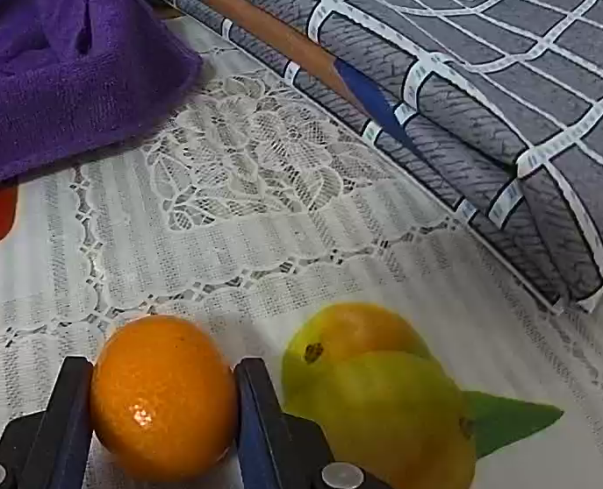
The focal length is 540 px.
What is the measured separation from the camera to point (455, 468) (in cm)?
11.7

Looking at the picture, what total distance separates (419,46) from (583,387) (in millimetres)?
110

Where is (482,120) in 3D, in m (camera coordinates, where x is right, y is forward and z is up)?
(0.052, 0.145, 0.034)

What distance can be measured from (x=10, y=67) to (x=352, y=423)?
0.192 m

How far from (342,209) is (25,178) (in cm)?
10.7

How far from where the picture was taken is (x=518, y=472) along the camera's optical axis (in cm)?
11.7

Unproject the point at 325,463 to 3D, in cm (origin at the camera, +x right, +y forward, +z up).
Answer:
(0.5, 8.8, -3.7)

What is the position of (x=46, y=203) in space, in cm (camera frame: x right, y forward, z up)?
(-8.2, 16.1, 1.3)

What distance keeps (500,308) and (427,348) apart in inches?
1.11

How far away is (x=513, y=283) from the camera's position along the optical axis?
157 mm

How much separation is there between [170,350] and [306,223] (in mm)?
71

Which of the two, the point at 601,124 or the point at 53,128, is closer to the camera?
the point at 53,128

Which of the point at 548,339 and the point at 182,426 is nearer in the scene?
the point at 182,426

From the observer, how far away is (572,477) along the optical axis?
0.116 metres

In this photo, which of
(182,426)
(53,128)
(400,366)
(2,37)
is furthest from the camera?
(2,37)

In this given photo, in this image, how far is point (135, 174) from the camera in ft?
0.563

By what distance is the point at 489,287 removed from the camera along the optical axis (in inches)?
6.12

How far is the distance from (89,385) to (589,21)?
0.280 metres

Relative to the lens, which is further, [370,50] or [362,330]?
[370,50]

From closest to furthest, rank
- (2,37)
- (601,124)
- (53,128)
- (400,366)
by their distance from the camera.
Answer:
(400,366) < (53,128) < (601,124) < (2,37)

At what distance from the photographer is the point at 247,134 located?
19.0 cm

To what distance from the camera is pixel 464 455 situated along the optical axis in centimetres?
11.9

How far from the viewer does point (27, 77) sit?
0.479 feet
